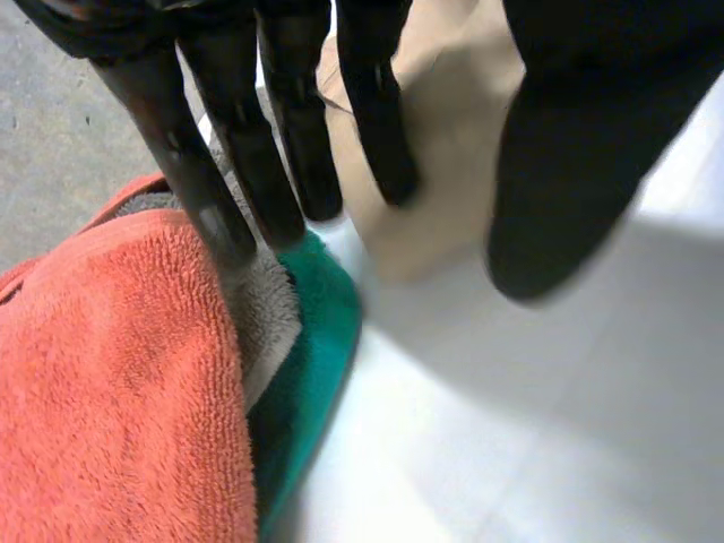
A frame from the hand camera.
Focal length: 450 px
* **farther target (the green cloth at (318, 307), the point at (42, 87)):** The point at (42, 87)
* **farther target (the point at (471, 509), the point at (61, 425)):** The point at (61, 425)
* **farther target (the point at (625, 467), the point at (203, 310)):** The point at (203, 310)
